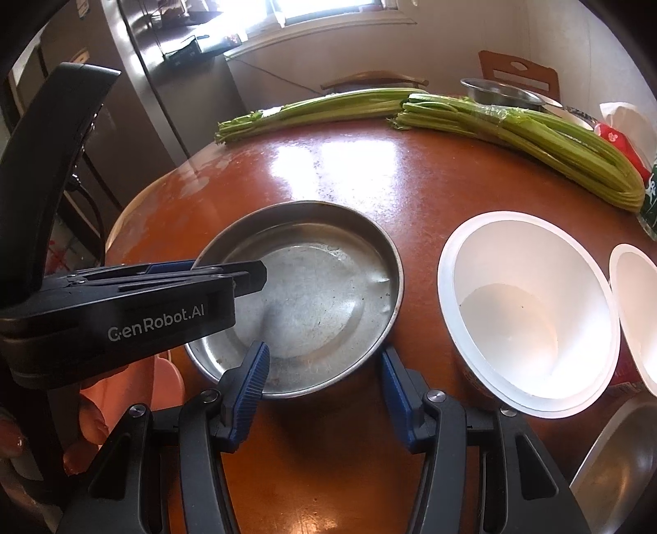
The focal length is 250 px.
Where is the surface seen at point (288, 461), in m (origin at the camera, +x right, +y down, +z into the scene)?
(-0.020, 0.098, 0.111)

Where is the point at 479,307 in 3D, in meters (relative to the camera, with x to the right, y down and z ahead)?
(0.098, 0.017, 0.139)

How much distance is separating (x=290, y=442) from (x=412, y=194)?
0.223 metres

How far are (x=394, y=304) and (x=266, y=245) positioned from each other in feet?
0.329

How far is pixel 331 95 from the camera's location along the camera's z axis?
355mm

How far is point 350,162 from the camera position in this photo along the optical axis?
0.277 metres

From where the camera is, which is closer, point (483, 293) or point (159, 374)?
point (159, 374)

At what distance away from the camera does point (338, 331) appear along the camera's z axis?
13.6cm

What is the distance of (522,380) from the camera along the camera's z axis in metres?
0.100

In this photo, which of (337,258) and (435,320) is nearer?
(435,320)

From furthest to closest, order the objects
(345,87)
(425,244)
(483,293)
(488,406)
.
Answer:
(345,87) > (425,244) > (483,293) > (488,406)

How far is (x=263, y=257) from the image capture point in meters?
0.176

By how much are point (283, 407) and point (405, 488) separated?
0.082 meters

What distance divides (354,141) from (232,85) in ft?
3.558

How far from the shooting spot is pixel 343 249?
0.547 ft

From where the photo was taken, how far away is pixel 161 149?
0.625m

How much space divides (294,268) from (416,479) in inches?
5.78

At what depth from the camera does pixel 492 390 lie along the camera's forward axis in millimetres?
67

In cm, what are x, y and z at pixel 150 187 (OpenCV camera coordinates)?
(-47.1, -25.5, 53.4)

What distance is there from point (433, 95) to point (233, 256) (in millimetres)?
361

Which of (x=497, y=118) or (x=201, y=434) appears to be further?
(x=497, y=118)

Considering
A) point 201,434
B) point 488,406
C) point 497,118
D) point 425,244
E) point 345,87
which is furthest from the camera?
point 345,87

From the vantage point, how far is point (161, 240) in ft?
0.907
